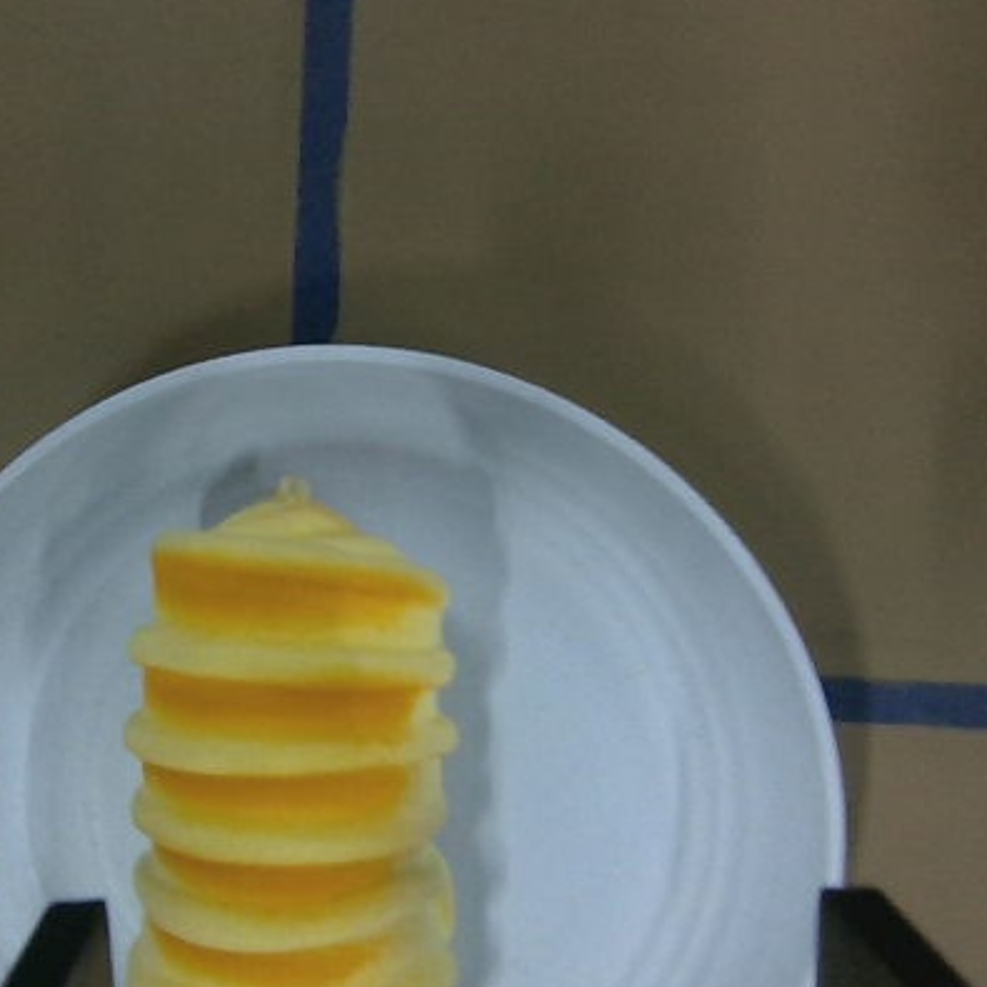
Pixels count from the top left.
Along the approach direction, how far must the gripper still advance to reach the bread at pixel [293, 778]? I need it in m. 0.052 m along the approach axis.
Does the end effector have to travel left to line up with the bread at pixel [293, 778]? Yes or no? yes
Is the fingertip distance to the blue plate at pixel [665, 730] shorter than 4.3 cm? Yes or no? no
